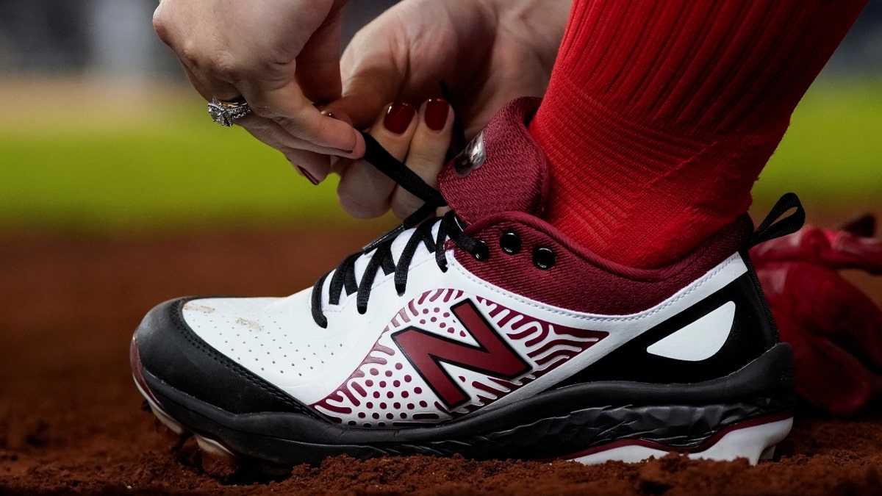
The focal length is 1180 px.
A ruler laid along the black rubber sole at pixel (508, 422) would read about 26.4 cm.
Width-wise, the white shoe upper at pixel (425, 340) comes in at 8.5 cm.
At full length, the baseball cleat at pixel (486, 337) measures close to 27.1 cm.
